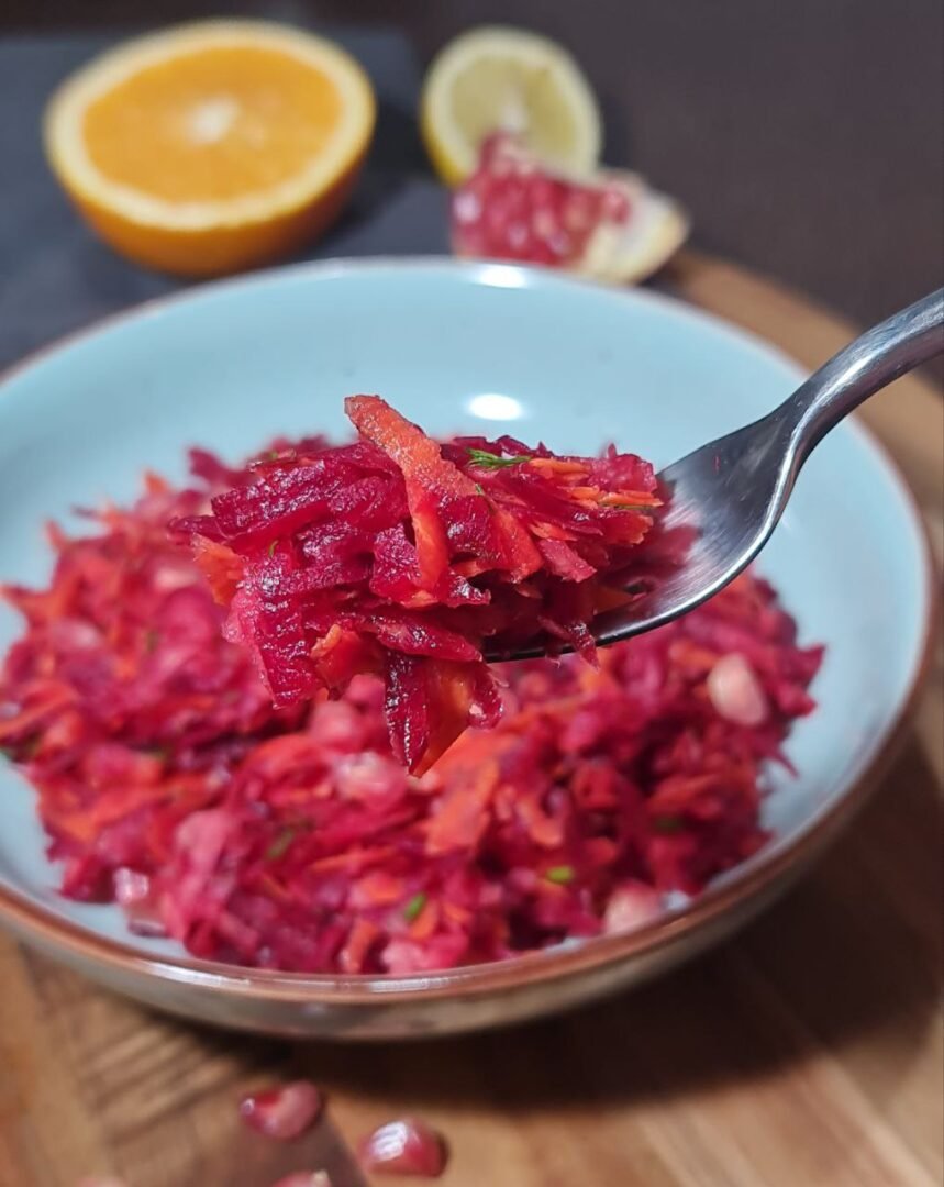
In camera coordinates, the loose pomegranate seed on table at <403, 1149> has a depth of 26.9 cm.
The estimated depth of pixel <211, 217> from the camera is 38.8 cm.
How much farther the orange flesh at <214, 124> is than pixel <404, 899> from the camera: 12.9 cm.
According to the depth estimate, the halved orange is 40.9 cm from the camera.
